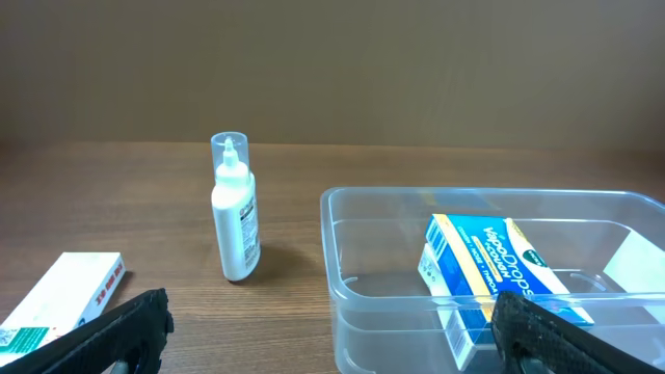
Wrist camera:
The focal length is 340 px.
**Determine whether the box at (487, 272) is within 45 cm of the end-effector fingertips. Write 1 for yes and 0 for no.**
1

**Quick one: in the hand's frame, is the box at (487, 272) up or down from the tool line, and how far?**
Down by 9.4 cm

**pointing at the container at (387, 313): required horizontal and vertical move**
Right by 3.3 cm, down by 8.5 cm

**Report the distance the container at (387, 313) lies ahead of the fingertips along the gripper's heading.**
7.8 cm

